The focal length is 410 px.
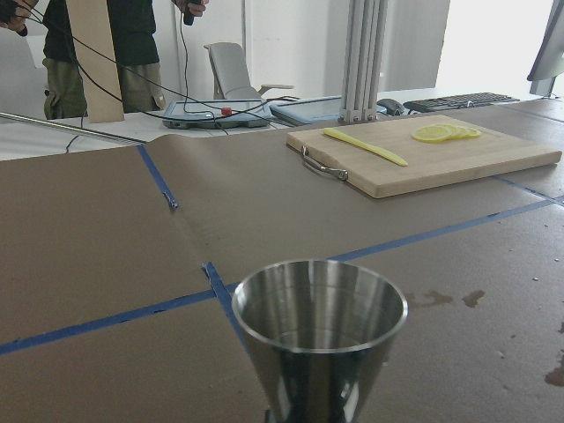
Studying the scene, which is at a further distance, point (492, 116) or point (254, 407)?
point (492, 116)

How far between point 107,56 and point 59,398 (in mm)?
1062

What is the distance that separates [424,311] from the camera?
29.6 centimetres

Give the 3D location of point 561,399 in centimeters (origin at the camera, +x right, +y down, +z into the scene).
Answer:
(15.8, 10.5, 23.0)

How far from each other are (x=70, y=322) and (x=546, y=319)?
13.14 inches

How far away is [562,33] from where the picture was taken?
104.9 centimetres

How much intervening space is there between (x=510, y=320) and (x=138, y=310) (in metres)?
0.264

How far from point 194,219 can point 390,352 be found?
23.9cm

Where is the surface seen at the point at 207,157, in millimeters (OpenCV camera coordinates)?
(-108, -82, 591)

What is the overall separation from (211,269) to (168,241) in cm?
6.5

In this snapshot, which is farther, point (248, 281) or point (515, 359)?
point (515, 359)

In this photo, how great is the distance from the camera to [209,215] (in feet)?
1.402

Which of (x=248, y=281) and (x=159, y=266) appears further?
(x=159, y=266)

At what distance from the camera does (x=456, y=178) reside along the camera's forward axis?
50.7cm

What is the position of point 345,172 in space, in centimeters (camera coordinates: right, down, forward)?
(7.8, -5.2, 50.7)

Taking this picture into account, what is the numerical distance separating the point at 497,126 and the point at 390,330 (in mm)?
740

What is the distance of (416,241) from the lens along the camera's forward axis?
15.16 inches

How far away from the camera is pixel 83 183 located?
0.496m

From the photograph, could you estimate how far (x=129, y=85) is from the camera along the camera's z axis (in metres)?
1.475

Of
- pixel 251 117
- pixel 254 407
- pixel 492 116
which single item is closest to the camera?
pixel 254 407

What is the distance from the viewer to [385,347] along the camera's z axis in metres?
0.159

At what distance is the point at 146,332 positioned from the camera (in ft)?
0.899

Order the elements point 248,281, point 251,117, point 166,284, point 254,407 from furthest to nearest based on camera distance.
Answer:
point 251,117
point 166,284
point 254,407
point 248,281
